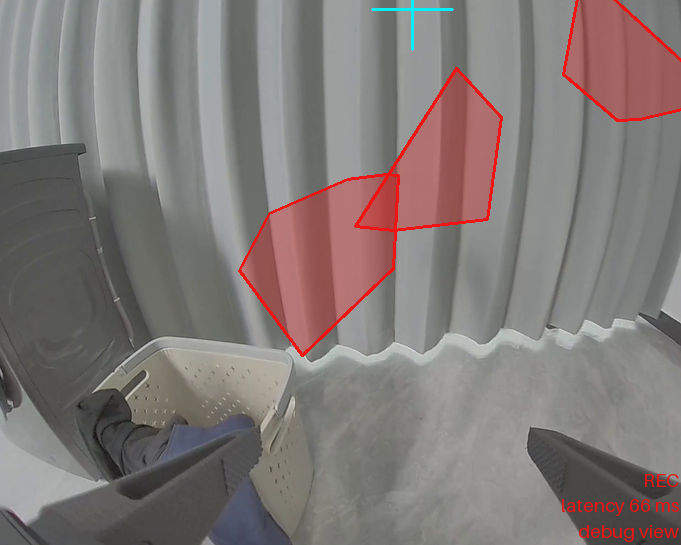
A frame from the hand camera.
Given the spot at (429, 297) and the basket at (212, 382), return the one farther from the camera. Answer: the spot at (429, 297)
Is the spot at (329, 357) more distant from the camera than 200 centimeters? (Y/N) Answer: N
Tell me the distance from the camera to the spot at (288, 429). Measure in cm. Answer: 45.6 centimeters
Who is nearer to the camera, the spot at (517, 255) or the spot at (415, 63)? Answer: the spot at (415, 63)
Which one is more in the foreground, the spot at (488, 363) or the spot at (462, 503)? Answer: the spot at (462, 503)
